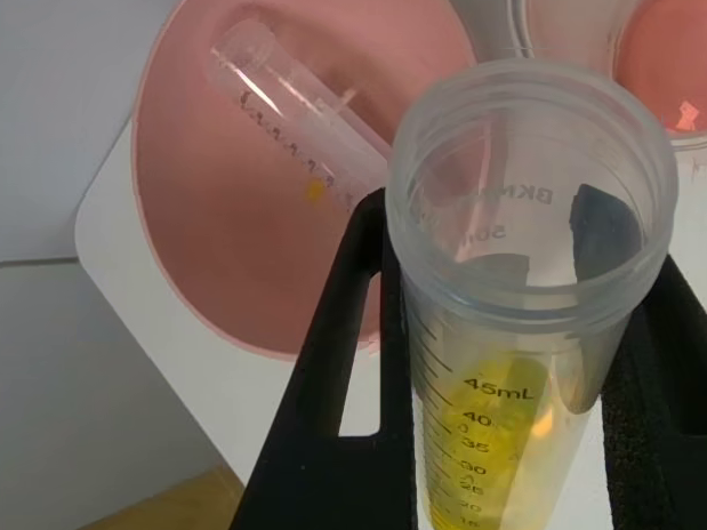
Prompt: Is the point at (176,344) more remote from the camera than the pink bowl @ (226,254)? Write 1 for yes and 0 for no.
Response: 1

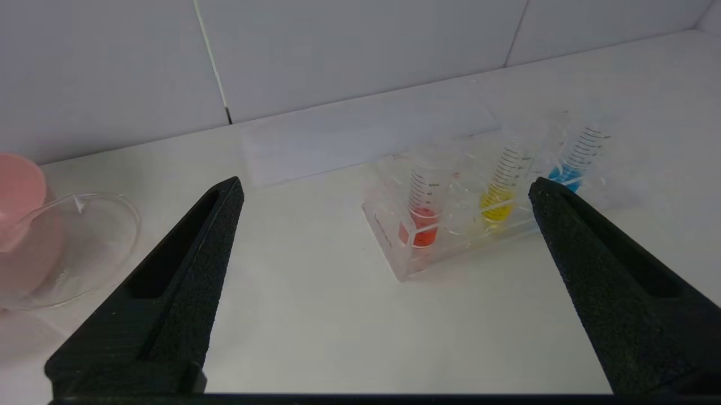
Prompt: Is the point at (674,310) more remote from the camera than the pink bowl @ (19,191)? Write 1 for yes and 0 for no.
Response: 0

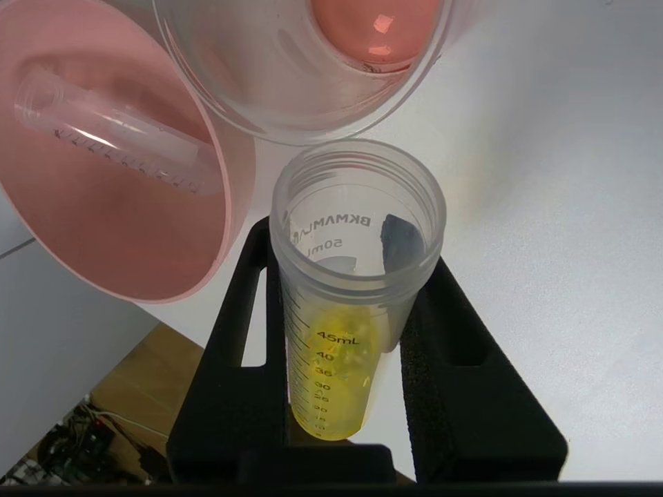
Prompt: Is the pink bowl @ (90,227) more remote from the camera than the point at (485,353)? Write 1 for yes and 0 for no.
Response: 1

